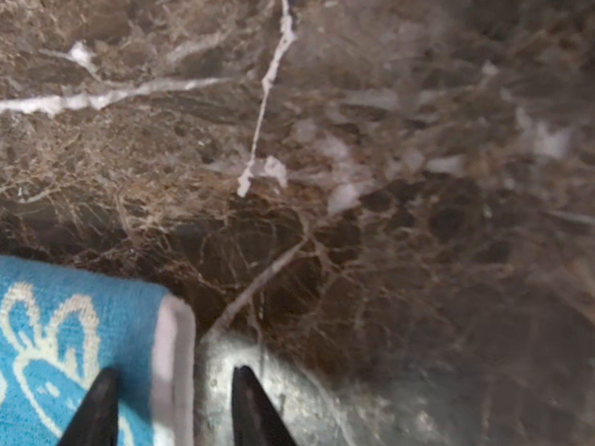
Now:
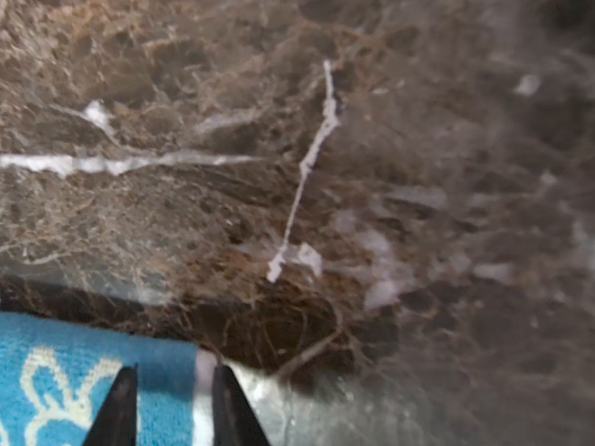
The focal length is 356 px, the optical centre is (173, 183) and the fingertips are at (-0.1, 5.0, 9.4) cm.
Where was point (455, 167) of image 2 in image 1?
[403, 68]
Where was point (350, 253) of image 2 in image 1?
[312, 161]
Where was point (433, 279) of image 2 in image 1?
[390, 178]
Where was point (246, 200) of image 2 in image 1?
[215, 120]
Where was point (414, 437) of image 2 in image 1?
[382, 339]
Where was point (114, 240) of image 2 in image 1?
[99, 171]
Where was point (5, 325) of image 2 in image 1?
out of view
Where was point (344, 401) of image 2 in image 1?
[313, 308]
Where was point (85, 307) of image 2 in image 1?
[75, 238]
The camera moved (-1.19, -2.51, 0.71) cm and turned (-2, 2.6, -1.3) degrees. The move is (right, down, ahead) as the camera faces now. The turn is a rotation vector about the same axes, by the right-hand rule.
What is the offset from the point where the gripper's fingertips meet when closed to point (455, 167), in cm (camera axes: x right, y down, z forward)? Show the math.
Match in image 1: (403, 68)
Lens distortion: small
Corrected for the turn = (403, 68) rotated by (2, -2.6, 1.3) degrees = (386, 63)
Parallax in y = 63 - 167 = -104 px
Pixels from centre = 63 - 183 = -120 px
Depth = (focal length × move down - pixels from centre × move ahead) / parallax = (356 × (-2.51) - (-120) × 0.71) / (-104) = (-893.56 - (-85.2)) / (-104) = -808.36 / (-104) = 7.8 cm
Right of the camera = (x - centre x) × depth / focal length = (455 - 173) × 7.8 / 356 = 6.2 cm
Down from the camera = (y - centre y) × depth / focal length = (167 - 183) × 7.8 / 356 = -0.4 cm
From the fingertips = (right, down, depth) - fingertips = (6.2, -0.4, 7.8) - (-0.1, 5.0, 9.4) = (6.3, -5.4, -1.6) cm
Would the fingertips close on that exact spot? no
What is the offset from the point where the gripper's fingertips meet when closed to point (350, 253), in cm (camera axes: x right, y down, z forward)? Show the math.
Match in image 1: (312, 161)
Lens distortion: small
Corrected for the turn = (312, 161) rotated by (2, -2.6, 1.3) degrees = (295, 152)
Parallax in y = 152 - 253 = -101 px
Pixels from centre = 152 - 183 = -31 px
Depth = (focal length × move down - pixels from centre × move ahead) / parallax = (356 × (-2.51) - (-31) × 0.71) / (-101) = (-893.56 - (-22.01)) / (-101) = -871.55 / (-101) = 8.6 cm
Right of the camera = (x - centre x) × depth / focal length = (350 - 173) × 8.6 / 356 = 4.3 cm
Down from the camera = (y - centre y) × depth / focal length = (253 - 183) × 8.6 / 356 = 1.7 cm
From the fingertips = (right, down, depth) - fingertips = (4.3, 1.7, 8.6) - (-0.1, 5.0, 9.4) = (4.4, -3.3, -0.8) cm
Would the fingertips close on that exact spot? no
